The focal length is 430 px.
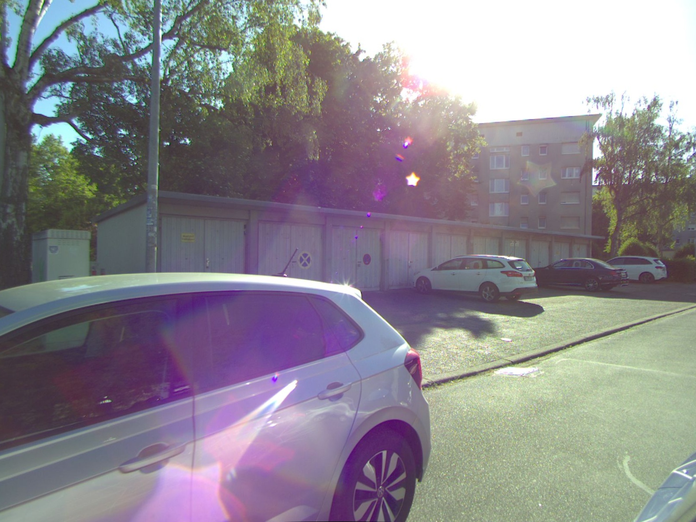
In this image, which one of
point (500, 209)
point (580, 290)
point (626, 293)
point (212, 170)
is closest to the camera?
point (212, 170)

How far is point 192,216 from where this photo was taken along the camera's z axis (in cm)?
1162

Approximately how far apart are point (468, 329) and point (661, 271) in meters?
22.3

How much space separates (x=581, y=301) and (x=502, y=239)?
7860 mm

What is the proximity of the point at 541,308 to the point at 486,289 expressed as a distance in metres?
2.11

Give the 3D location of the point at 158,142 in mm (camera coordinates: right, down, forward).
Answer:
(-2648, -1593, 5955)

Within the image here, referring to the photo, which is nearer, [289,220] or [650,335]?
[650,335]

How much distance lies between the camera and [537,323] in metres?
10.1

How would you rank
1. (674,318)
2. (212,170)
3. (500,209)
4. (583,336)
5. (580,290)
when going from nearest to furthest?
(583,336) → (674,318) → (212,170) → (580,290) → (500,209)

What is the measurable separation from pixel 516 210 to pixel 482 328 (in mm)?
44140

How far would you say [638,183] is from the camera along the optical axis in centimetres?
2974

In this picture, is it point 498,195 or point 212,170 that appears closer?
point 212,170

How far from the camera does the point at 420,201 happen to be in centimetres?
3383

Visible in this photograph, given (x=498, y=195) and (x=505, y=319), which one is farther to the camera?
(x=498, y=195)

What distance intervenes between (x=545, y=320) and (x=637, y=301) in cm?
672

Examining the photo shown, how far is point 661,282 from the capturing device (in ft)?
76.7

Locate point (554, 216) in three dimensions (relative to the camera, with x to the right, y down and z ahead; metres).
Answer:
(22.91, -4.78, 48.34)

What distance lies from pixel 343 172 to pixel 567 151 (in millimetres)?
34282

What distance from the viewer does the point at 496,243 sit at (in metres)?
21.8

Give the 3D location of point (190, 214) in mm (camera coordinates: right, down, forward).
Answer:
(-4263, -1205, 11547)

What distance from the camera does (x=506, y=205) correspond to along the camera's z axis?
5511 centimetres

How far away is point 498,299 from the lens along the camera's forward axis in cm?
1412

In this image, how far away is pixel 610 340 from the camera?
8289mm
